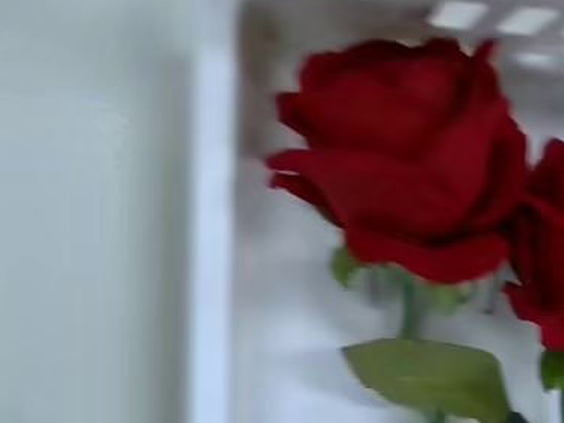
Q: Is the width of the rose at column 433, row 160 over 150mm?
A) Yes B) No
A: B
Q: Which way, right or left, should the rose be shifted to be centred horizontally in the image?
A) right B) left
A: B
